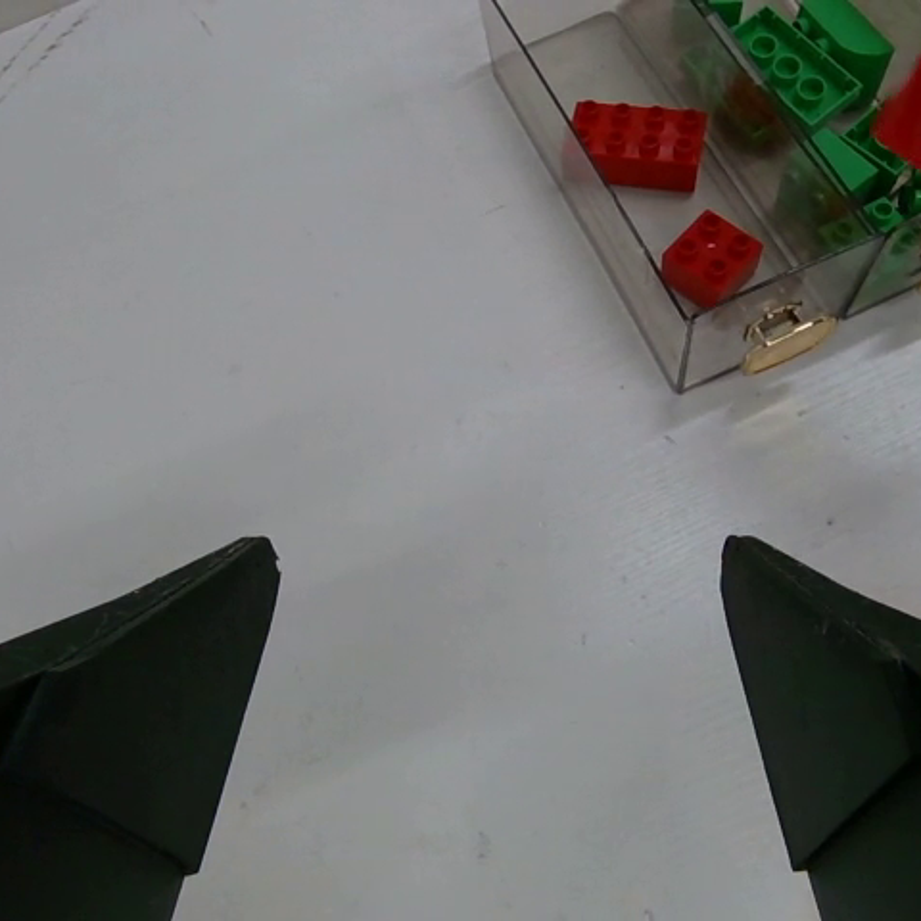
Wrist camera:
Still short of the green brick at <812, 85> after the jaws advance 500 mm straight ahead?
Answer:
no
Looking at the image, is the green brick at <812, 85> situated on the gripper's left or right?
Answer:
right
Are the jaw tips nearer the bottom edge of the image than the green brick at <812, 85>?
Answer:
yes
